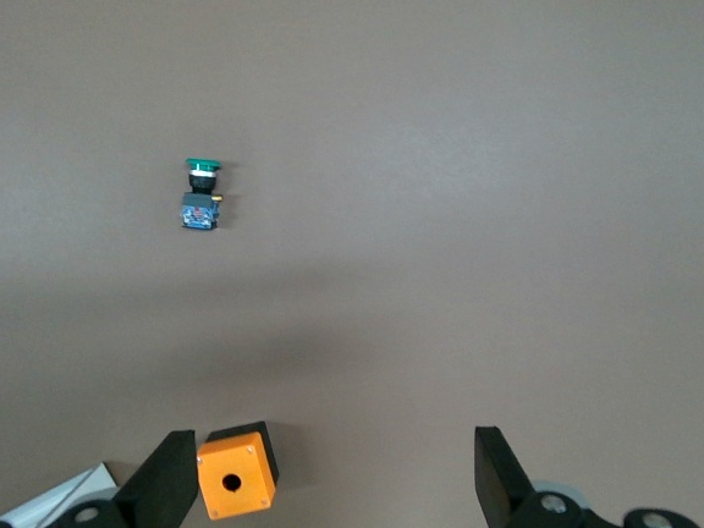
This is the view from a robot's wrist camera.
<question>Looking at this photo, what's the depth of the orange box at pixel (236,471)? I need it in centimeters. Answer in JSON.</question>
<answer>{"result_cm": 53.8}</answer>
<question>I'm trying to figure out if the point at (210,185) or the point at (125,507) is closer to the camera. Which? Answer in JSON.</question>
<answer>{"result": "point at (125,507)"}</answer>
<question>What's the camera depth reading for the point at (433,143)? I need it in centimeters. Answer in JSON.</question>
<answer>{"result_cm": 54.4}</answer>
<question>I'd like the distance from the camera to the point at (224,438). I need it in centimeters. Answer in JSON.</question>
<answer>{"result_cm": 57.7}</answer>
<question>Estimate the distance from the camera to the point at (502,119). I need it in centimeters. Answer in JSON.</question>
<answer>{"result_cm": 53.8}</answer>
<question>Where along the depth axis is the point at (428,207), counting from the camera? I need it in centimeters. Answer in JSON.</question>
<answer>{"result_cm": 55.4}</answer>
<question>Are the camera and the point at (670,137) more than 100 cm apart? Answer in JSON.</question>
<answer>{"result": false}</answer>
<question>How far apart, point to point, are the orange box at pixel (236,471) and the point at (433,143)? I need it in centimeters. Answer in JSON.</question>
<answer>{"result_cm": 43.7}</answer>
